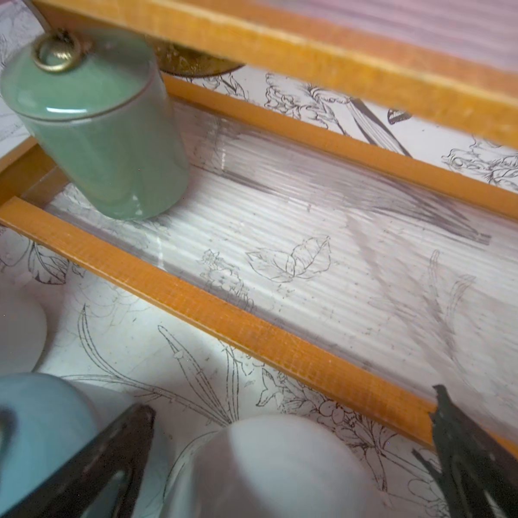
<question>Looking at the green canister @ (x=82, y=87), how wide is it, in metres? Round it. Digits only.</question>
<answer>0.08</answer>
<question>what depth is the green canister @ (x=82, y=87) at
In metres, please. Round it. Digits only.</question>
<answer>0.15</answer>
